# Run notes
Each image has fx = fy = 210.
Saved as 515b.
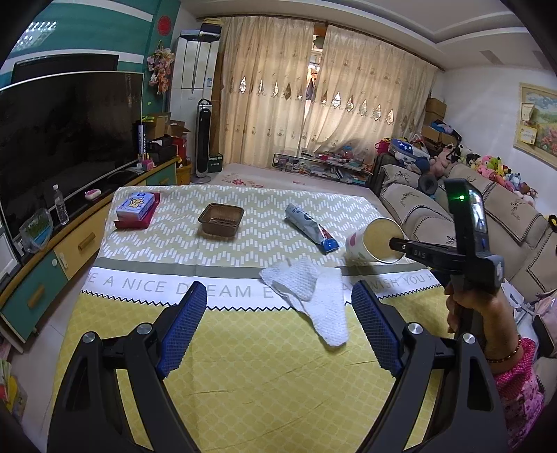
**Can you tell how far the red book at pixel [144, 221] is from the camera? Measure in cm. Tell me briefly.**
I'd estimate 33.1 centimetres.

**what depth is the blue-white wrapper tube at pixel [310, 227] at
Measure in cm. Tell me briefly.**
The camera is 38.5 centimetres from the blue-white wrapper tube at pixel [310, 227].

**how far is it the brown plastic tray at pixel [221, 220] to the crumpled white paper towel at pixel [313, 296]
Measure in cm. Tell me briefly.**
~19.8 centimetres

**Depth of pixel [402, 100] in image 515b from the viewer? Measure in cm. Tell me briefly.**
Roughly 217.7 centimetres.

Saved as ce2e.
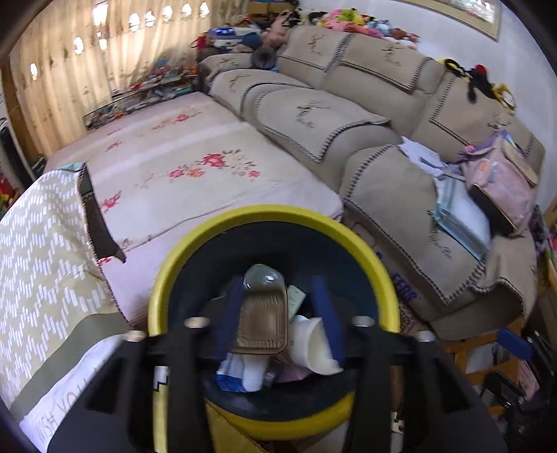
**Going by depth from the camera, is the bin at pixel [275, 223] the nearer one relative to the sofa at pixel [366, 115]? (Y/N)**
Y.

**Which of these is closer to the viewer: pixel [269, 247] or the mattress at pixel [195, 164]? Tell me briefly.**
Looks like pixel [269, 247].

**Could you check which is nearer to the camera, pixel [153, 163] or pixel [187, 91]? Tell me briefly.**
Pixel [153, 163], it seems.

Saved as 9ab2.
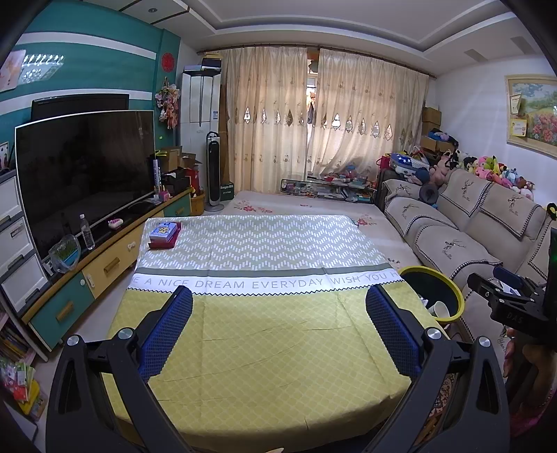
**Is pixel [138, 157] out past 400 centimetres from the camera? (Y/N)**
N.

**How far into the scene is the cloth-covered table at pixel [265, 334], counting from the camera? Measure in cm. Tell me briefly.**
The depth is 30.3 centimetres.

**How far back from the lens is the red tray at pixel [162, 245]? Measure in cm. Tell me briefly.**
48.5 centimetres.

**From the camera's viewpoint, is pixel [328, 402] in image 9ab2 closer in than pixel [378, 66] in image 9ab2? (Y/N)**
Y.

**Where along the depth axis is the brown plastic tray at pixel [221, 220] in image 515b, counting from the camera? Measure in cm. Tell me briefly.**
Approximately 35.8 centimetres.

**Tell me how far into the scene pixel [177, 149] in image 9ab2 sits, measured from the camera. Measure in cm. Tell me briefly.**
Looks like 200.5 centimetres.

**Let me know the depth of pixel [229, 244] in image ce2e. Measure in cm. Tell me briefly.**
Pixel [229, 244] in image ce2e sits about 23.6 centimetres away.

